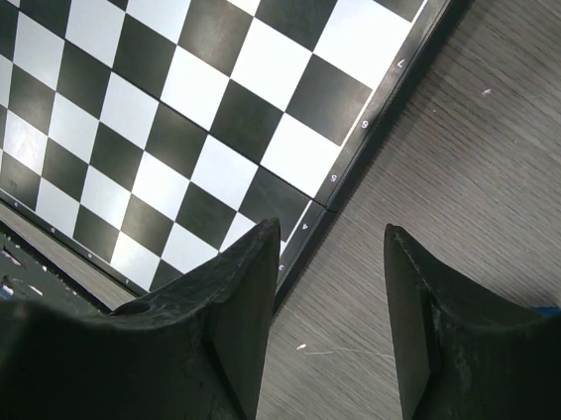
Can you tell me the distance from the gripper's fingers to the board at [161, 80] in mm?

132 millimeters.

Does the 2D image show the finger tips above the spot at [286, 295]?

Yes.

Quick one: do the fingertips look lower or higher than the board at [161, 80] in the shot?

Lower.

